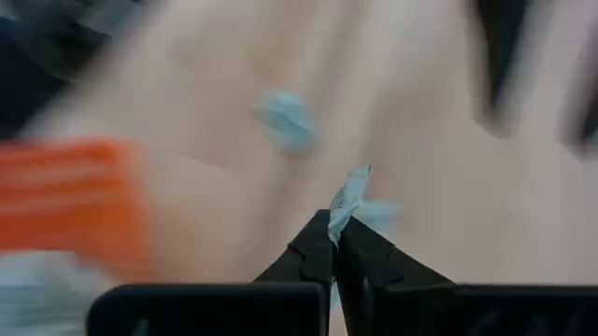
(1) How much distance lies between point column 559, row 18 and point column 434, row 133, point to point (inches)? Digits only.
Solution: 8.9
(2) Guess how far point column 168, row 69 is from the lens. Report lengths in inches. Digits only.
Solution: 9.3
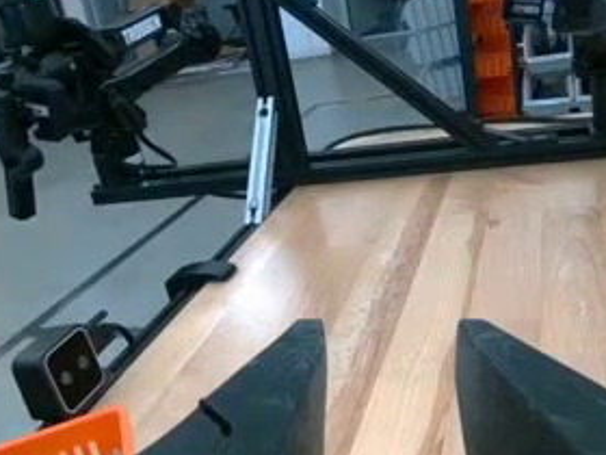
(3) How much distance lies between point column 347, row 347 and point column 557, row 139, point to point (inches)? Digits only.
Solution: 15.0
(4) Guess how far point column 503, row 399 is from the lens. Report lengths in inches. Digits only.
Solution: 3.3
